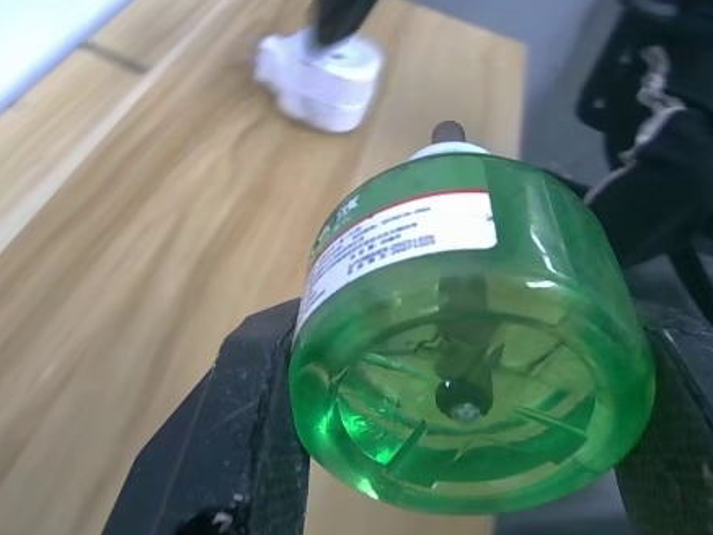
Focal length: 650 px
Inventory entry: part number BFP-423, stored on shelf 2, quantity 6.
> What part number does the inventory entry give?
The part number is BFP-423.
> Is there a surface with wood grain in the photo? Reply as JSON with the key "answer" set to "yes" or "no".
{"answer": "yes"}
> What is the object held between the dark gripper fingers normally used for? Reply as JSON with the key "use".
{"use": "holding liquid"}
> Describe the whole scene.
A dark gripper holds a translucent green bottle with a white label, its base turned towards the camera. Behind it is a light wooden surface with a blurry white object on it. Dark equipment and a grey area are visible on the right.
> In this picture, how far from the camera is the small translucent green bottle seen at (467, 346)? Reply in plain English.
2.8 in or so.
